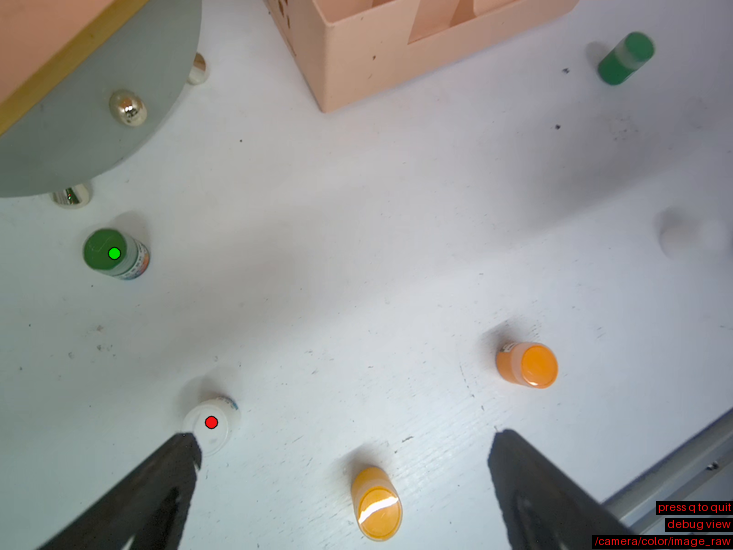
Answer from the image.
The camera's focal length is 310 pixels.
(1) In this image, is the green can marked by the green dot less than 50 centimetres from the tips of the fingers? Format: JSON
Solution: {"result": true}
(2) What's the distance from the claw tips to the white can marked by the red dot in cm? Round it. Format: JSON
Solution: {"result_cm": 17}
